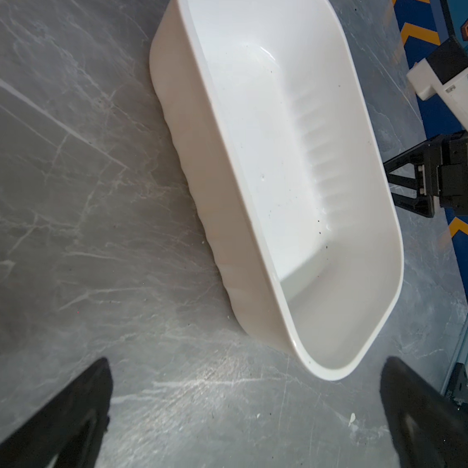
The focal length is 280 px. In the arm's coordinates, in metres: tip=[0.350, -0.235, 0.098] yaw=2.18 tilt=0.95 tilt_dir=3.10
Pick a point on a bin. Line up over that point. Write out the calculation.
Bin: at (205, 178)
Where the gripper would land: (152, 342)
Error right in the image ~ 0.011 m
Error up in the image ~ 0.084 m
Image right, in the arm's axes = (cos(yaw), sin(yaw)) = (cos(2.18), sin(2.18)) = (-0.572, 0.820)
Image up, in the arm's axes = (-sin(yaw), cos(yaw)) = (-0.820, -0.572)
Move = error right * image right + error up * image up = 0.011 * (-0.572, 0.820) + 0.084 * (-0.820, -0.572) = (-0.075, -0.039) m
New position = tip + move = (0.350, -0.235) + (-0.075, -0.039) = (0.275, -0.274) m
Distance to move = sqrt((-0.075)**2 + (-0.039)**2) = 0.085 m
Already lined up (within 0.02 m)? 0.085 >= 0.02, so no
